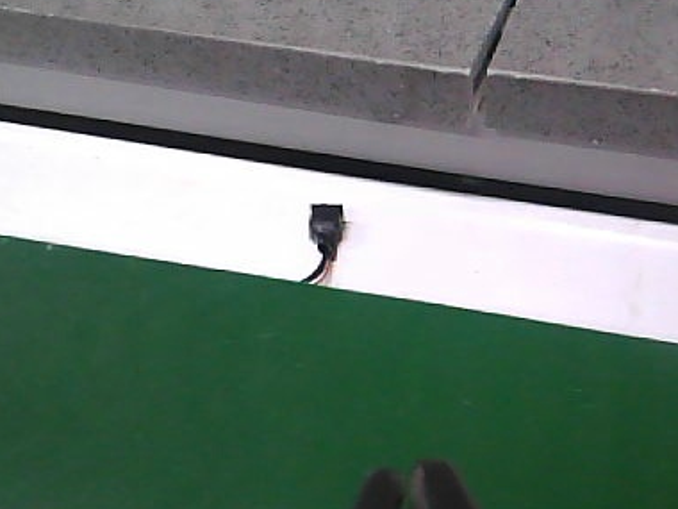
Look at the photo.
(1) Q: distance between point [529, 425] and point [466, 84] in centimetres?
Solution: Around 23.4 cm.
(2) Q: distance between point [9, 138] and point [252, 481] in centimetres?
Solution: Around 41.4 cm.
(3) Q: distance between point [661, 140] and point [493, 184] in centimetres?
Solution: Around 12.1 cm.
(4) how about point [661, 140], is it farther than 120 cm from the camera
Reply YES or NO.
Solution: NO
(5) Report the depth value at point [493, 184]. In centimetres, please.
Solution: About 58.6 cm from the camera.
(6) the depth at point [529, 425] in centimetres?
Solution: 35.2 cm, roughly.
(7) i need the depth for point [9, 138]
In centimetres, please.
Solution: Roughly 66.1 cm.
